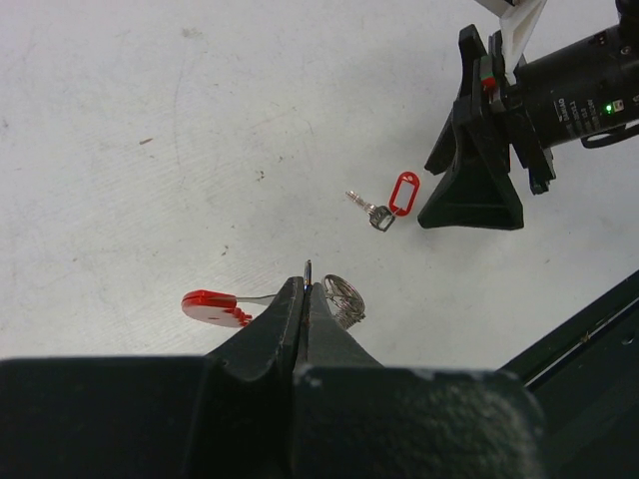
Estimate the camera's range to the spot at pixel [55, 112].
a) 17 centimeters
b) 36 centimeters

b

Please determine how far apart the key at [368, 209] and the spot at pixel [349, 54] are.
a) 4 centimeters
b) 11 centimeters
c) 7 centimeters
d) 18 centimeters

d

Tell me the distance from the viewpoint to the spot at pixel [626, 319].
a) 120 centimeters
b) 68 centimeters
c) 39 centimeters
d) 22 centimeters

c

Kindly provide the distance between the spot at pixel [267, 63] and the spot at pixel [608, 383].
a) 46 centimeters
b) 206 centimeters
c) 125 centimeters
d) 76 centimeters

a

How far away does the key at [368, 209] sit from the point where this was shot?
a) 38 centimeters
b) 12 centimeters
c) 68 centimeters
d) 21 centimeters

a

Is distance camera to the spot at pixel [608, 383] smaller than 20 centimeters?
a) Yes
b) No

b

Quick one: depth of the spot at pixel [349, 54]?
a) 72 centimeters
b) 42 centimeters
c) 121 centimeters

b

